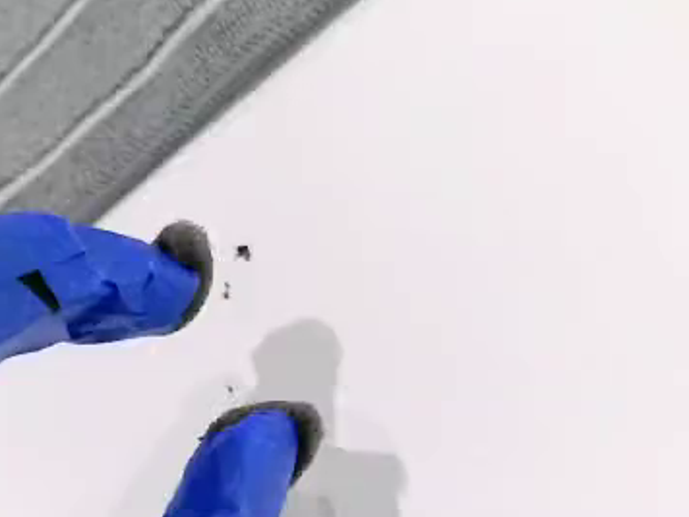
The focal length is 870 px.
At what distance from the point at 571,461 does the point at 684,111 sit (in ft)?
0.194

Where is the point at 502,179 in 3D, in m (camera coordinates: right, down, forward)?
(0.028, -0.014, 0.155)

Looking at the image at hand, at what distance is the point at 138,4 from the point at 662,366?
14.2 cm

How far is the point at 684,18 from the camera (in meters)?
0.144

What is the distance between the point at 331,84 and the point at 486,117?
0.034 meters

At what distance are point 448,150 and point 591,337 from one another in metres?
0.043

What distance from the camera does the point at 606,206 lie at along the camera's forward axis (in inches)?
5.69

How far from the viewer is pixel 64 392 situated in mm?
199

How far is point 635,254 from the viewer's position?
0.462ft

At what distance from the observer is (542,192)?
15.1cm

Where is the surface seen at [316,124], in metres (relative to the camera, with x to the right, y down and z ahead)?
(-0.006, -0.026, 0.176)

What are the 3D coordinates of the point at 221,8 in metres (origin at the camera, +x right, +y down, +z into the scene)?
(-0.027, -0.054, 0.195)

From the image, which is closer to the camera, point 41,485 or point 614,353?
point 614,353

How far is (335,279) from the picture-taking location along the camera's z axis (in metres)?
0.169

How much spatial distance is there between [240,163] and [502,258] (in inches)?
2.44

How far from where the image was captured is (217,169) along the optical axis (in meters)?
0.188

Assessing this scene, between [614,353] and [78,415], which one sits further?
[78,415]

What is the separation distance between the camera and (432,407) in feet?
0.508

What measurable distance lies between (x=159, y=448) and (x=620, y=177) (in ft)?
0.353

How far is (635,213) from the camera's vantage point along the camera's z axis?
0.466 ft

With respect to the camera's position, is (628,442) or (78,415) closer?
(628,442)
